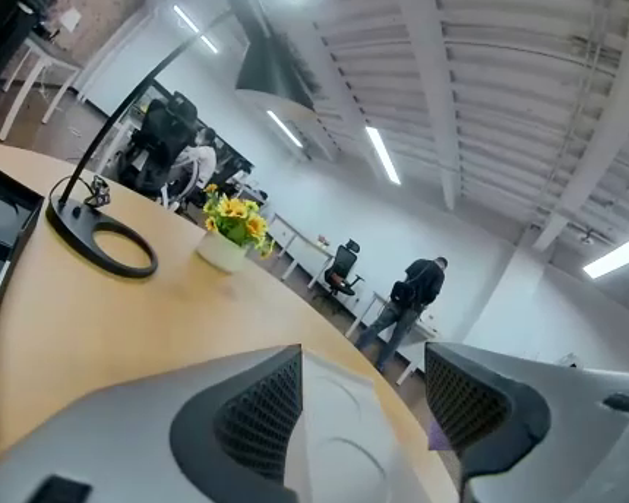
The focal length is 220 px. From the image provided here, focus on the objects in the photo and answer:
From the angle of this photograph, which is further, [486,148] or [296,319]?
[486,148]

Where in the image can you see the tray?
(343,474)

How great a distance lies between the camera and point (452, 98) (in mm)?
1730

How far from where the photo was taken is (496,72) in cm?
116.1

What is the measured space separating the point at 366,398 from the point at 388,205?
4212 millimetres

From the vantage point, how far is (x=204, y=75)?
3.790 metres

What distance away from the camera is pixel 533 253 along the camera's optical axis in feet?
7.829

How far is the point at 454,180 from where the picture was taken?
2.844m

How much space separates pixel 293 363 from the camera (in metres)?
0.108

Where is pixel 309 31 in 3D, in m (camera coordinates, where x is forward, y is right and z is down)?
(2.168, -0.244, -2.857)

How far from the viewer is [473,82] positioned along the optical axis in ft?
4.722

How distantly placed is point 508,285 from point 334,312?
281.5cm

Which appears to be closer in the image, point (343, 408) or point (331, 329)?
point (343, 408)

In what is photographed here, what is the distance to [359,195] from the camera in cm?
454.4

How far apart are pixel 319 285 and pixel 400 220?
195.3cm

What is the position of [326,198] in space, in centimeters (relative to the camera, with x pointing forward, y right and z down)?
(496.1, 25.9, -121.1)

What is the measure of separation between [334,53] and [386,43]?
0.989 meters
